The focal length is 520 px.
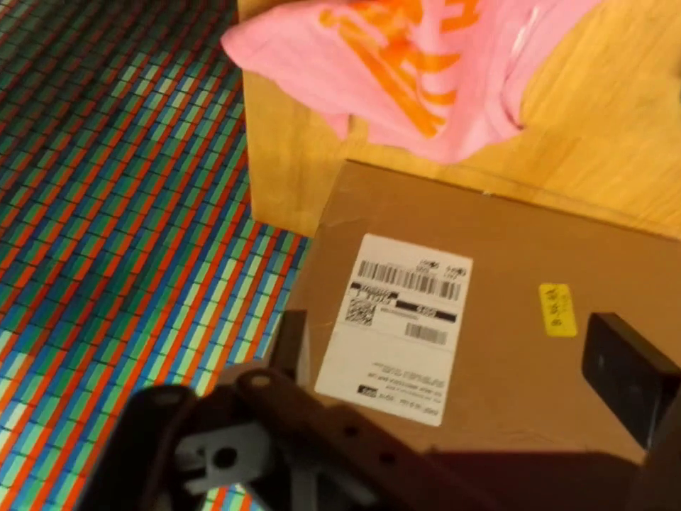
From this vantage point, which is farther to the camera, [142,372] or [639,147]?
[142,372]

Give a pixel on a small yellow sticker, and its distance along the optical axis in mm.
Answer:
(558, 310), 440 mm

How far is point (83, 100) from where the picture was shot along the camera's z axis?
110.9cm

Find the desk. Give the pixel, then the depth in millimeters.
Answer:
(610,142), 424 millimeters

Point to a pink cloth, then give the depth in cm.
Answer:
(420, 70), 34.1 cm

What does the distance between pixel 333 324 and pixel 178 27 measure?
1.080 m

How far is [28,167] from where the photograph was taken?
1023mm

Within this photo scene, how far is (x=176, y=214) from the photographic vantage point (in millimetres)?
1011

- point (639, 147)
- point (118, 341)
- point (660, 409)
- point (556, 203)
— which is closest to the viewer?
point (660, 409)

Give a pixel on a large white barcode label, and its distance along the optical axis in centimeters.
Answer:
[398, 329], 42.4 centimeters

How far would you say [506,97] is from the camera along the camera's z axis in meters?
0.407

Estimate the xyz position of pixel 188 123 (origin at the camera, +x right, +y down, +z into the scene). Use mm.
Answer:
(-322, -281, 1112)

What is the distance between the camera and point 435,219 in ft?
1.596

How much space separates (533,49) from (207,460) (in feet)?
1.186

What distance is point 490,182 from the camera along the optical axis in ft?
1.659

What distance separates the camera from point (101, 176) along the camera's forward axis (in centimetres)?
103.0

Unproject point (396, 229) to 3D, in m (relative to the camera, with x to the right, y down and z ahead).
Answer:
(0.052, -0.024, 0.478)

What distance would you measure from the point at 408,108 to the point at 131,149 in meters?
0.840

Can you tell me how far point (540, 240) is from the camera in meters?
0.480

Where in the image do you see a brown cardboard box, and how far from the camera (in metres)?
(511, 284), 0.451 metres

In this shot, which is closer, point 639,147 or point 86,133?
point 639,147

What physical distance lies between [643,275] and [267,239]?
688 mm
